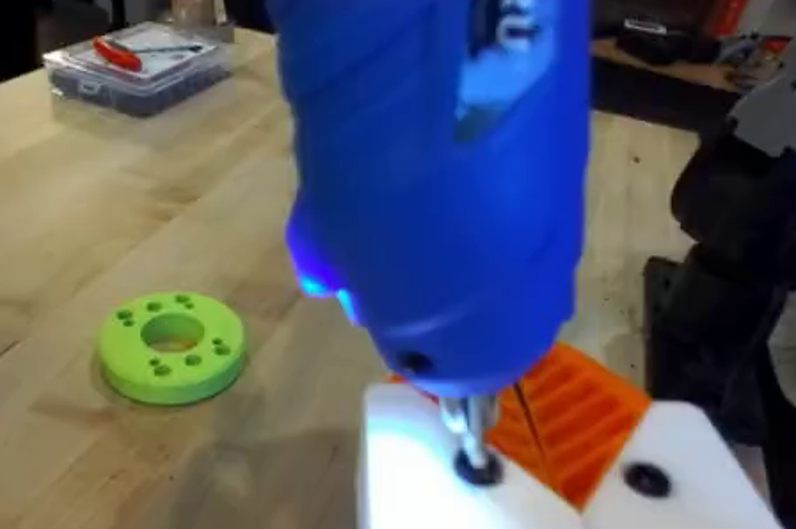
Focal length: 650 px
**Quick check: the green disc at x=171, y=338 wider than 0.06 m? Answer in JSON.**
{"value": true}

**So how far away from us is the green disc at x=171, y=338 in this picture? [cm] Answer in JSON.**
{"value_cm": 41}

